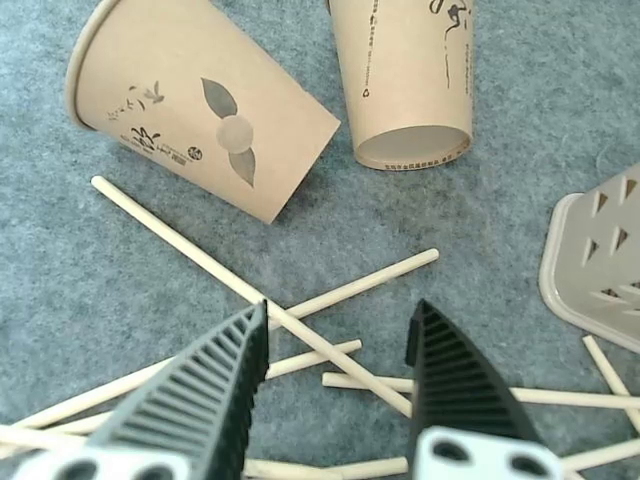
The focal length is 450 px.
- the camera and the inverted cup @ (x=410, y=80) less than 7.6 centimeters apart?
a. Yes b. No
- b
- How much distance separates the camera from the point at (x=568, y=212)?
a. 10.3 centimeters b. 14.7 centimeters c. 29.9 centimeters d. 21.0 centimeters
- d
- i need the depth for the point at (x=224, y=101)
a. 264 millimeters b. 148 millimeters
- b
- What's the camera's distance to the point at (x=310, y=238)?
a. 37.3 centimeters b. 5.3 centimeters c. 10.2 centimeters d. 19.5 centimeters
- d
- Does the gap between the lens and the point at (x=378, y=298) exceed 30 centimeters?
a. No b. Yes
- a
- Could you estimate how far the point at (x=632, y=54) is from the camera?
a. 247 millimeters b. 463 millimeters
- a
